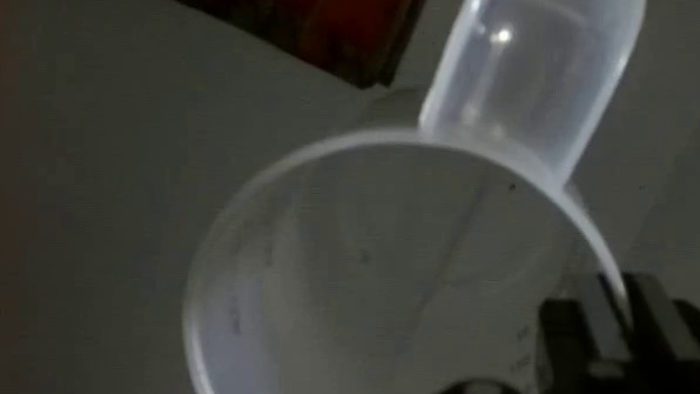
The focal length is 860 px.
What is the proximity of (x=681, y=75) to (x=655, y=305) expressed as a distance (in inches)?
5.70

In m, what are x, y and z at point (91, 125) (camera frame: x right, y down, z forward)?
(-0.099, -0.027, 0.349)

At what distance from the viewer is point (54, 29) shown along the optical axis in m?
0.35

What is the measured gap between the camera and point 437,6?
305mm

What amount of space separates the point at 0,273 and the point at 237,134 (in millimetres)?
123

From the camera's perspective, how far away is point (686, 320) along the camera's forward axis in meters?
0.14

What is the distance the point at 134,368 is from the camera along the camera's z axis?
14.61 inches

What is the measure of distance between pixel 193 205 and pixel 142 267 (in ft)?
0.12

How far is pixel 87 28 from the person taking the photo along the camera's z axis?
341 millimetres

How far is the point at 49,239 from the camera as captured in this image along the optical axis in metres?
0.36

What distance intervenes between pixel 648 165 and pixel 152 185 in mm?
188

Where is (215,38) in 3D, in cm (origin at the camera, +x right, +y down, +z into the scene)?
(-4.9, -5.8, 33.0)

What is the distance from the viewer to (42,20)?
13.63 inches

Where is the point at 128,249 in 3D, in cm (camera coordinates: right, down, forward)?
(-8.7, 2.1, 35.6)

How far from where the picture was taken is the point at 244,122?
0.33 metres

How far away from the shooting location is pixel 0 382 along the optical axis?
389 mm
